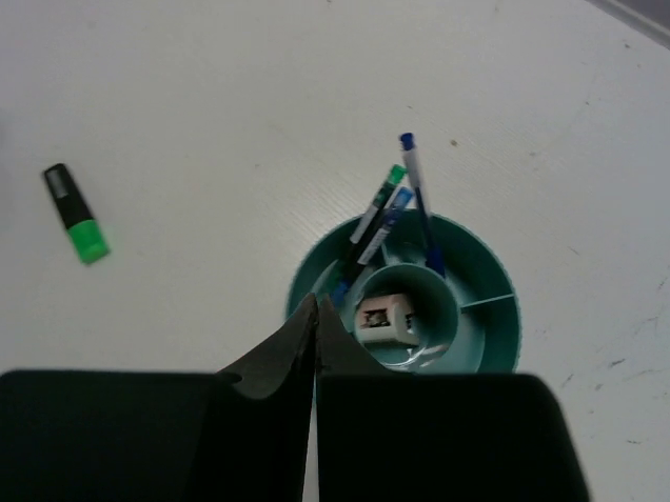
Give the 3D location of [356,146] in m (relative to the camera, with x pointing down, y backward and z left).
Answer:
(-0.099, -0.395, -0.021)

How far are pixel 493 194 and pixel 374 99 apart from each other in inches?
5.78

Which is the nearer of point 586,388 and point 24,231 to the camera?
point 586,388

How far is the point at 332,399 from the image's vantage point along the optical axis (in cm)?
3.3

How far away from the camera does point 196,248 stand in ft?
1.232

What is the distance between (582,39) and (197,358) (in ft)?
1.576

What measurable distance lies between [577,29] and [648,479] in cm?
41.3

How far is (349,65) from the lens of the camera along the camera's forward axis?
0.418 meters

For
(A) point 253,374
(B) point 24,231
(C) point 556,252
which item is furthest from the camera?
(B) point 24,231

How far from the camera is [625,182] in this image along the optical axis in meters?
0.373

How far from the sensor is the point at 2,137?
0.416 m

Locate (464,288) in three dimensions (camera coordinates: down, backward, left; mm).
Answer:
(29, -318, -100)

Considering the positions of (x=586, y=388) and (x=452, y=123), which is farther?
(x=452, y=123)

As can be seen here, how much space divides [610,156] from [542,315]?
0.167m

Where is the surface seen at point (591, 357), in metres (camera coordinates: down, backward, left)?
(0.088, -0.336, -0.212)

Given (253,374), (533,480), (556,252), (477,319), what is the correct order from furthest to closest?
(556,252) > (477,319) > (253,374) > (533,480)

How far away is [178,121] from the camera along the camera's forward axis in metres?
0.410

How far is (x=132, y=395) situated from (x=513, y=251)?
0.372 metres

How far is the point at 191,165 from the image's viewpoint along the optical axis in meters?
0.397

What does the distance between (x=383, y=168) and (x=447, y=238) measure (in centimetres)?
12.5

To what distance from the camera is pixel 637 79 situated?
39.9cm

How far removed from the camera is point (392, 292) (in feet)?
0.970

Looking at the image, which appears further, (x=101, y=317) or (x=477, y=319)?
(x=101, y=317)
